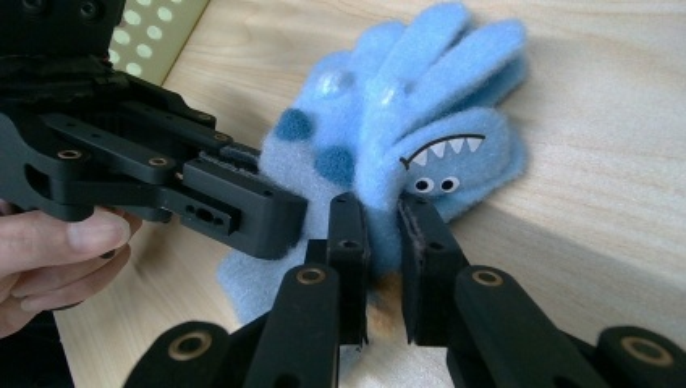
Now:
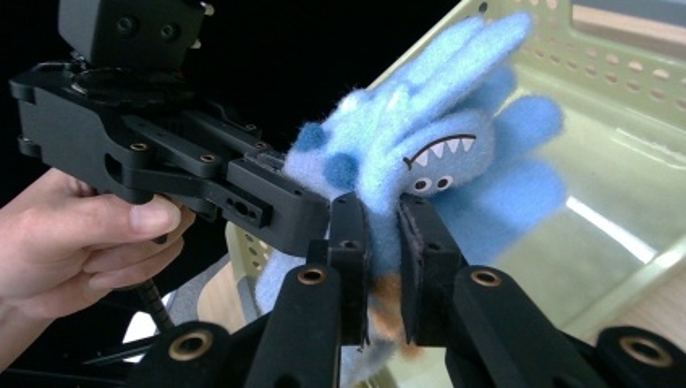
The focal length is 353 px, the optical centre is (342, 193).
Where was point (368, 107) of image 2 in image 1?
moved
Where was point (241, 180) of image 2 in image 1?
moved
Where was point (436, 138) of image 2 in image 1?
moved
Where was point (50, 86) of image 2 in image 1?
out of view
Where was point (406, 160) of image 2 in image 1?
moved
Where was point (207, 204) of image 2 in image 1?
moved
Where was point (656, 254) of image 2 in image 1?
out of view
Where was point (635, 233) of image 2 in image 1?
out of view
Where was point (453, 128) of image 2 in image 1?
moved
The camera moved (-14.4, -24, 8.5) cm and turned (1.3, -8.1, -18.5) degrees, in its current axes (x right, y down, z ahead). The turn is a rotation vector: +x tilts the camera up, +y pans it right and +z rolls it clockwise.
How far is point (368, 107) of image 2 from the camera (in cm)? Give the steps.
Match in image 1: it moved, so can't triangulate
Depth by eye ≈ 10.0 cm
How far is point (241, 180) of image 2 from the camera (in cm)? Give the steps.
Match in image 1: it moved, so can't triangulate
Depth by eye ≈ 12.5 cm
